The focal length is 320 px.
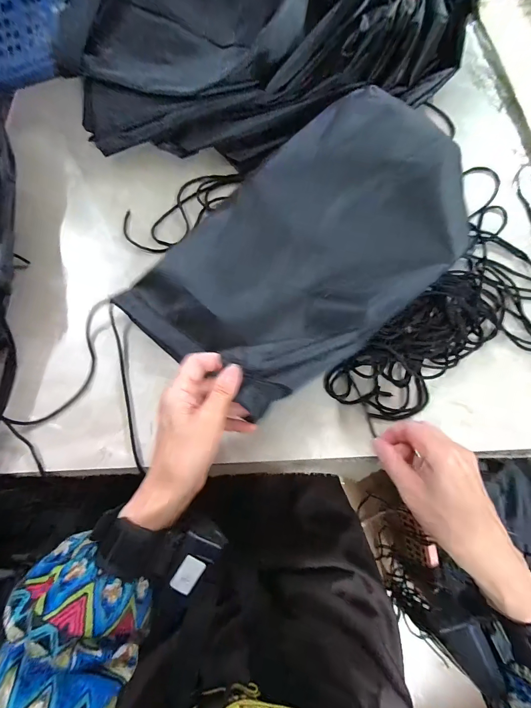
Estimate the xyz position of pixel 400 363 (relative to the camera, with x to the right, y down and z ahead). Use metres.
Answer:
(0.150, 0.010, 0.356)

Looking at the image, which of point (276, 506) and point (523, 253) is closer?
point (523, 253)

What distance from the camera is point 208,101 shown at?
0.432 m

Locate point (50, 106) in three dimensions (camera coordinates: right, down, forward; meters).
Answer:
(-0.345, -0.398, 0.513)

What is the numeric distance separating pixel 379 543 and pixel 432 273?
0.874 metres

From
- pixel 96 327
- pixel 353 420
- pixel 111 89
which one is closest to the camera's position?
pixel 353 420

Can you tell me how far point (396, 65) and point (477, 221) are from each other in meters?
0.239

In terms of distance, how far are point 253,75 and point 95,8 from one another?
0.990 ft

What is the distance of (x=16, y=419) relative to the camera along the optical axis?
35.3 centimetres

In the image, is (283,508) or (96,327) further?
(283,508)

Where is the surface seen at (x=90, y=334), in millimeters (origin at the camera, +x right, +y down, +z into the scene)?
(-208, -23, 380)

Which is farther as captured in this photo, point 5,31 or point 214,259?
point 5,31

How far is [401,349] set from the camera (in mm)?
358

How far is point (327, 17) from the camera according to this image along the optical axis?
38.9cm

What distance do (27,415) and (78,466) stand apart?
0.086 m

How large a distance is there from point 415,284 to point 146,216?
1.167ft

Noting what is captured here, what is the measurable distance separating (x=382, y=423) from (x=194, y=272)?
26.4 cm

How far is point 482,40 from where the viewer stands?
51.9cm

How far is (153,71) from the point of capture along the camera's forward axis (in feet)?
1.519

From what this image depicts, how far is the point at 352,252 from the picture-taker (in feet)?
1.121

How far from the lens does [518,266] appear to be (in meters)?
0.395

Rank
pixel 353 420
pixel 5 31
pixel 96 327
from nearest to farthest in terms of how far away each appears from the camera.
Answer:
pixel 353 420
pixel 96 327
pixel 5 31

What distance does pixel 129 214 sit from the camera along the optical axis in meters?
0.439
